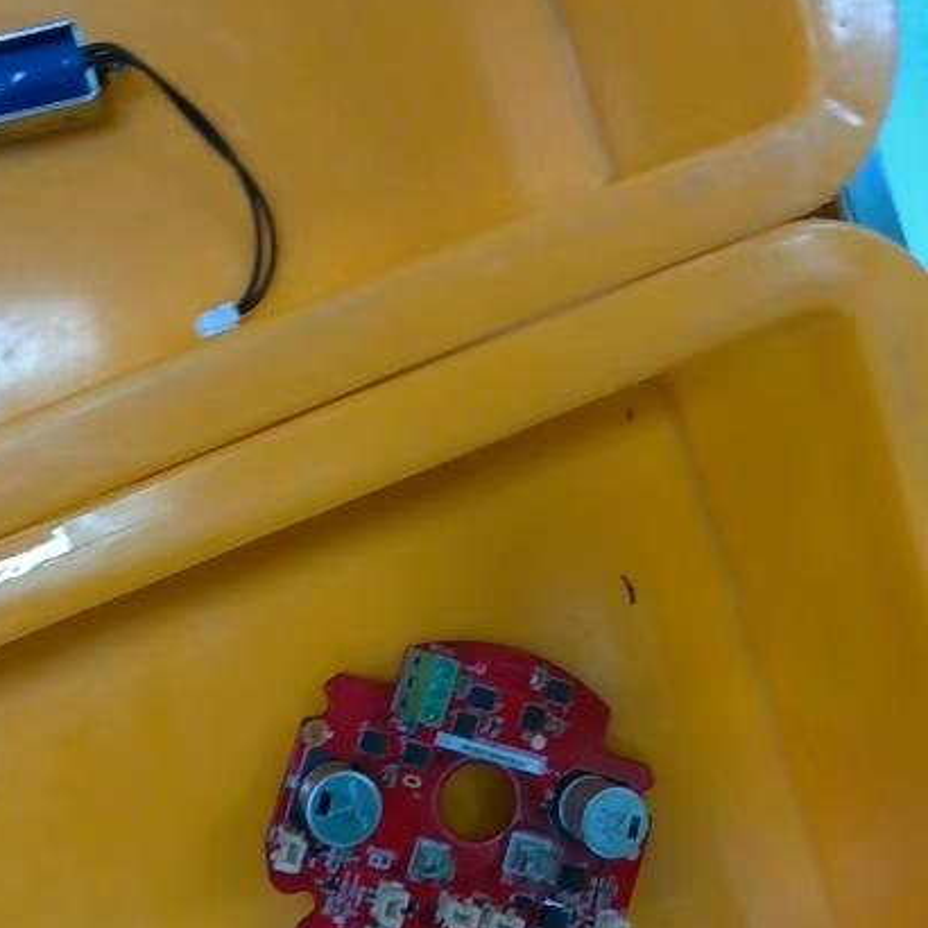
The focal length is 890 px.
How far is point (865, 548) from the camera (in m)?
0.169
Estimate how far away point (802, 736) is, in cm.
21.9
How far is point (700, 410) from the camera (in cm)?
20.4
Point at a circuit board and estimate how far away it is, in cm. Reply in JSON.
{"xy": [361, 811], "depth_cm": 18.9}
